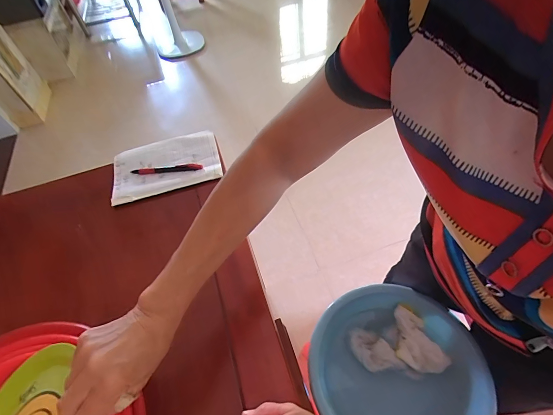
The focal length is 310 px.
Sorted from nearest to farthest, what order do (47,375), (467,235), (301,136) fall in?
(467,235), (301,136), (47,375)

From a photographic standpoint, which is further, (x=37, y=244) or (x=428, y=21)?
(x=37, y=244)

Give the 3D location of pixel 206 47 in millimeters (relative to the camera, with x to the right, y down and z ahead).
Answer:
(-547, -1249, 2455)

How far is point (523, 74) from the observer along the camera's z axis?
0.197m

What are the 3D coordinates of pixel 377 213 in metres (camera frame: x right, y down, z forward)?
(0.470, 0.029, 1.462)

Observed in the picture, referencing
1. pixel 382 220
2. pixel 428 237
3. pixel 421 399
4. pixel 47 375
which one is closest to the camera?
pixel 47 375

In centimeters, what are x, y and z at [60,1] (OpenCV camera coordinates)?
(-137.3, -130.7, 199.6)

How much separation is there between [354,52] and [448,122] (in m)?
0.093

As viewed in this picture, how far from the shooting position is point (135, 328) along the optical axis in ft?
1.018

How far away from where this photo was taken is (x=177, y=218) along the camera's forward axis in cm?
54.6

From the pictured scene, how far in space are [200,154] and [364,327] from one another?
19.99 inches

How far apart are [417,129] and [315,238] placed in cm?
122.2

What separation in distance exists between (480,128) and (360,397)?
619mm

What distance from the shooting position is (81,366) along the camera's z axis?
0.921 feet

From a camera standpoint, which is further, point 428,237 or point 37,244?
point 37,244

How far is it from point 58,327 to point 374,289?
558 mm

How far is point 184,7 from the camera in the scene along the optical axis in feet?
7.742

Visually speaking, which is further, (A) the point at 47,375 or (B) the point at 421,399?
(B) the point at 421,399

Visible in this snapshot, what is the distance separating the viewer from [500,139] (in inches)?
8.98

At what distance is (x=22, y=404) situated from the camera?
36.0 centimetres

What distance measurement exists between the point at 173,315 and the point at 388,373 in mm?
535

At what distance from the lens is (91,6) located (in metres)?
2.169

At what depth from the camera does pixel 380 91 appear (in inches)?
10.34
